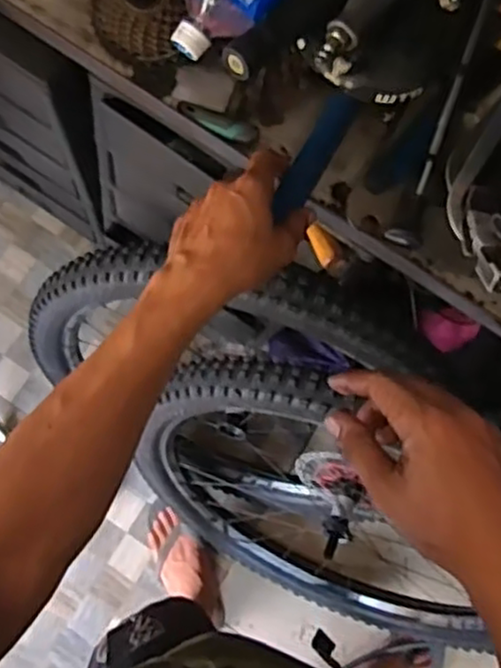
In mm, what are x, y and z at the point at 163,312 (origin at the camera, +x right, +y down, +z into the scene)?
(-59, -15, 465)

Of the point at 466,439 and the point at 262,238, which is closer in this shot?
the point at 466,439

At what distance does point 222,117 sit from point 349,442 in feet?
1.02

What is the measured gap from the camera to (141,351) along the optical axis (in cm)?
45.3

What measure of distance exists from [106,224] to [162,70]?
1.932ft

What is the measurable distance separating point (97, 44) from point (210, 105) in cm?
11.8

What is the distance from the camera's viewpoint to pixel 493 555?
0.40m

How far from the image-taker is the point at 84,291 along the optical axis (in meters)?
0.91

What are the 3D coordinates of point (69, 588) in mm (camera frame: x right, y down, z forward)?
(-329, 454, 1303)

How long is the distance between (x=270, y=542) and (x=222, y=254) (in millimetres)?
907

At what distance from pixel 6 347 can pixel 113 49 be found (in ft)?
2.98

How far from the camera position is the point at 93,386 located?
0.44 meters

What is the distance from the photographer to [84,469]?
0.42 metres

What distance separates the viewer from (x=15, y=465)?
40.9 centimetres

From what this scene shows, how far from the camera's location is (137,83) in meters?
0.61

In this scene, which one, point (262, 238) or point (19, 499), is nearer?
point (19, 499)

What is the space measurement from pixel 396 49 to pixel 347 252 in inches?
8.12

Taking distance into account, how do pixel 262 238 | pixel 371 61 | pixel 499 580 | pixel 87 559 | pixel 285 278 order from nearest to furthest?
pixel 499 580
pixel 262 238
pixel 371 61
pixel 285 278
pixel 87 559

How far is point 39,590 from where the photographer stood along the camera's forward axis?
0.41 metres

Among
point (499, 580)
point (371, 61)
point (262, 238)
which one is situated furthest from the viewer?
point (371, 61)

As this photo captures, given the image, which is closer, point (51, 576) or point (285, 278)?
point (51, 576)

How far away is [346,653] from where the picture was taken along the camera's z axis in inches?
53.22

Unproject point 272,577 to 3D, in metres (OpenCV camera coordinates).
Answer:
(0.036, 0.434, 1.336)
